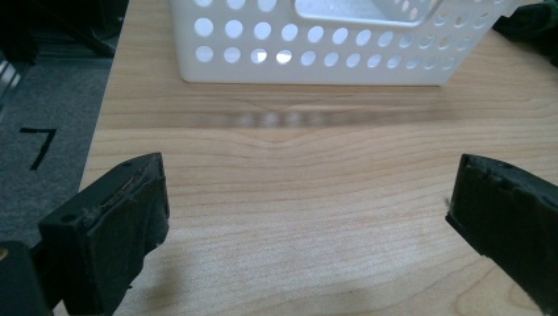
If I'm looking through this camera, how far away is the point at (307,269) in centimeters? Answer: The point at (307,269) has a depth from the camera of 11.4 cm.
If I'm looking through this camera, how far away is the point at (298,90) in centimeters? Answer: The point at (298,90) has a depth from the camera of 18.5 cm.
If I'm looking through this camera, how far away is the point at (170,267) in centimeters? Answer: The point at (170,267) has a depth from the camera of 10.5 cm.
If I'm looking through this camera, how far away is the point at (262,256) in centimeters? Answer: The point at (262,256) has a depth from the camera of 11.4 cm.
